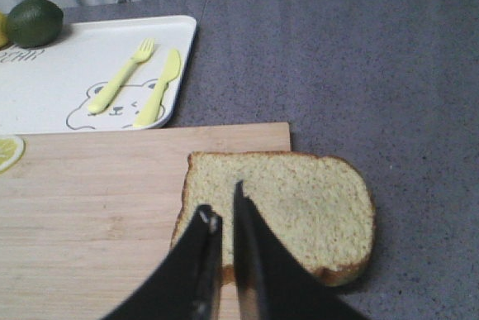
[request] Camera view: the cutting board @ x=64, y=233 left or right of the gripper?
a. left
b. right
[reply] a. left
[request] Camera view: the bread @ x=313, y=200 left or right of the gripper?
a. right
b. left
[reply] a. right
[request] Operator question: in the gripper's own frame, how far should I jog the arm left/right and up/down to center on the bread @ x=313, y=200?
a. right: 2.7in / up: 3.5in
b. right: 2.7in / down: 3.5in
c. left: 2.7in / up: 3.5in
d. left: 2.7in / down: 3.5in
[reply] b. right: 2.7in / down: 3.5in
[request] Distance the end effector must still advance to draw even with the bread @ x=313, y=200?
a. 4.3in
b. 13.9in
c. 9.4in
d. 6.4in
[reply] d. 6.4in
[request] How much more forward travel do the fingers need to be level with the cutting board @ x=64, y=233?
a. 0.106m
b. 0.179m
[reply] b. 0.179m
